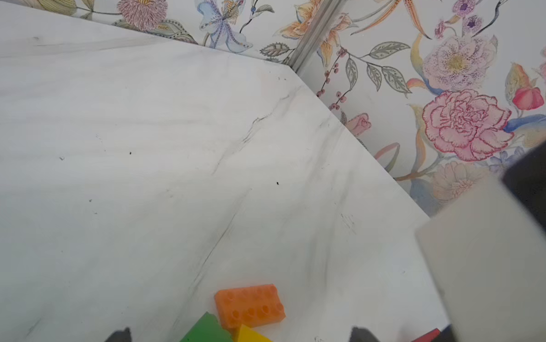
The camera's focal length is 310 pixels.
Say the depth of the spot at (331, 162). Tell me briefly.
That's 22.9 inches.
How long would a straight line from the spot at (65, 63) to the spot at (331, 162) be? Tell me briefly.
About 17.4 inches apart.
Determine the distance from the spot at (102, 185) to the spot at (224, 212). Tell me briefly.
Just about 5.1 inches.
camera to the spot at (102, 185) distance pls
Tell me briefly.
Depth: 11.1 inches.
